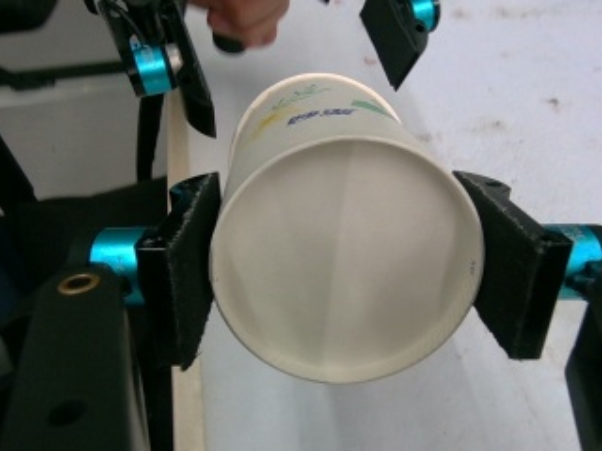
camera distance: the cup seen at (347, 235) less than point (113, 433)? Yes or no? no
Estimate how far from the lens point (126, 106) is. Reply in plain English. I'd say 1240 millimeters.
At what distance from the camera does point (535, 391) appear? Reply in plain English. 181 millimeters from the camera.
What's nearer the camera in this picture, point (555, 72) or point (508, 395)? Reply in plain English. Point (508, 395), by the look of it.
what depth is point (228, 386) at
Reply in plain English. 189 millimeters or so.
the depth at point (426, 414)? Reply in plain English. Approximately 178 millimeters.
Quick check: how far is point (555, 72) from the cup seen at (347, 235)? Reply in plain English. I get 314 millimeters.
